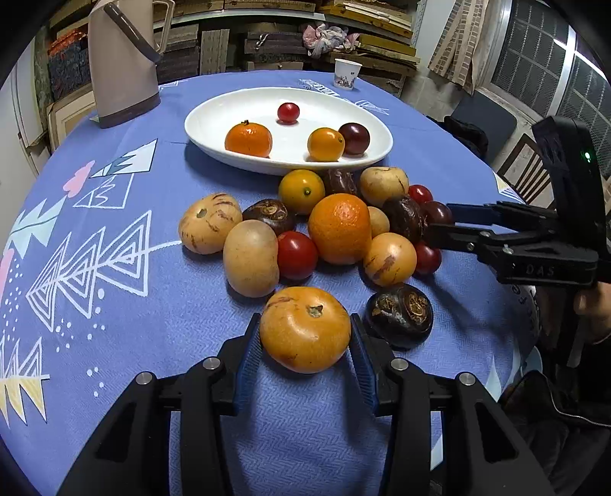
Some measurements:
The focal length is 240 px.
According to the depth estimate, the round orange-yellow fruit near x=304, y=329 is ten centimetres from the camera.
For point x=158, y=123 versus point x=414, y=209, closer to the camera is point x=414, y=209.
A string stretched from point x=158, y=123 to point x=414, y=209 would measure forty centimetres.
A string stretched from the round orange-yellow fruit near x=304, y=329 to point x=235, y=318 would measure six centimetres.
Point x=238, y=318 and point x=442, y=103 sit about one hundred eighty-six centimetres from each other.
